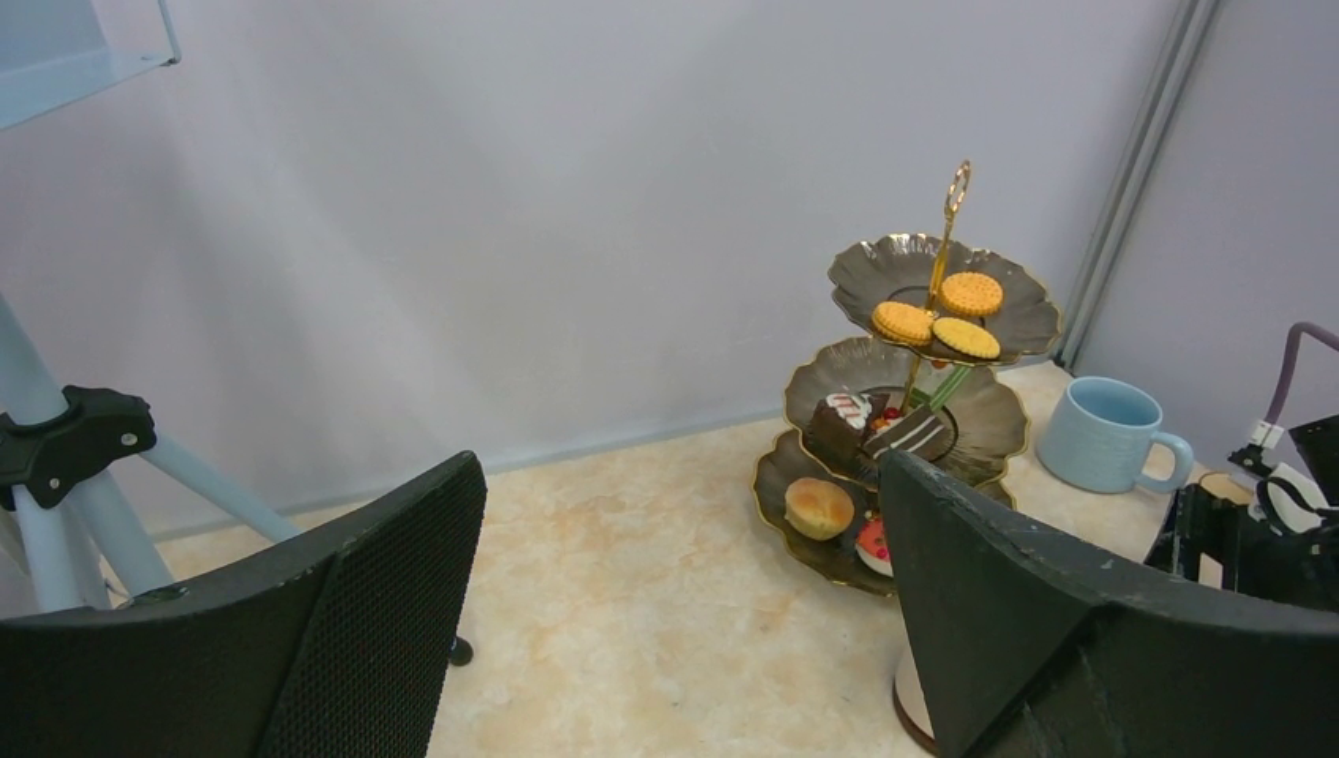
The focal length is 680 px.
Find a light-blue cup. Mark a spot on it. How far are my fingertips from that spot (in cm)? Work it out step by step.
Where the fingertips would meet: pixel (680, 468), depth ≈ 14.9 cm
Light-blue cup: pixel (1106, 435), depth ≈ 67.7 cm
Forward = object depth - fingertip depth = 67.7 - 14.9 = 52.8 cm
Right of the fingertips ≈ 42.6 cm
Down from the fingertips ≈ 3.7 cm
Straight-line distance = √(forward² + right² + down²) = √(52.8² + 42.6² + 3.7²) = 67.9 cm
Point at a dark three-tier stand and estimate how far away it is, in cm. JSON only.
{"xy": [990, 424], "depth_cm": 57.7}
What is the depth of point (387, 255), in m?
0.608
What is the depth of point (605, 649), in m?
0.548
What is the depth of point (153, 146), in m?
0.509
